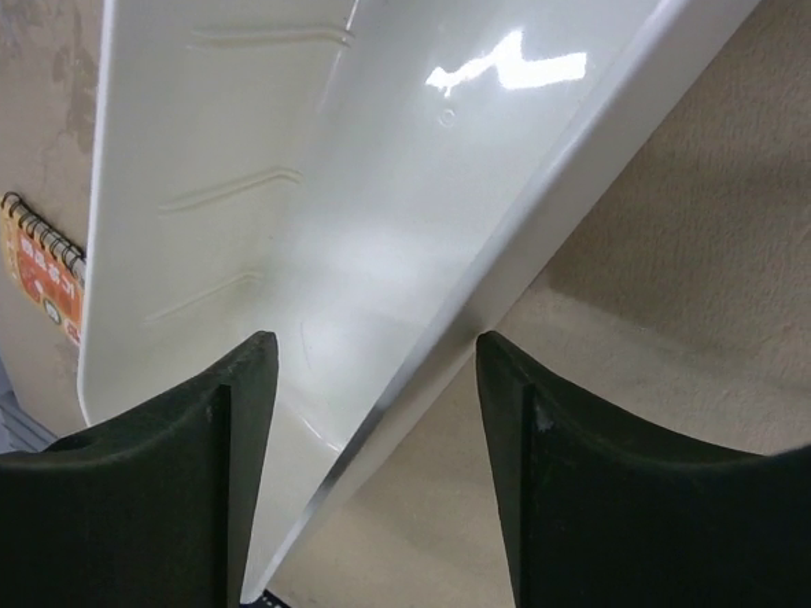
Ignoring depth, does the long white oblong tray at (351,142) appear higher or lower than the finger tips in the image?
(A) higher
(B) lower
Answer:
(A)
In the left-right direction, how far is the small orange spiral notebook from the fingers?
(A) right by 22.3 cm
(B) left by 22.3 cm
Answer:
(B)
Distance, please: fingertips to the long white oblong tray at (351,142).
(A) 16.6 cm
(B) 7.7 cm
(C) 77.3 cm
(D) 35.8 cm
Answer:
(B)
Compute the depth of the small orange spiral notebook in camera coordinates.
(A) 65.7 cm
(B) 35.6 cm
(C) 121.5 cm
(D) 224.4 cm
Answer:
(B)
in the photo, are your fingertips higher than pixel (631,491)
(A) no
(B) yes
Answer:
(B)
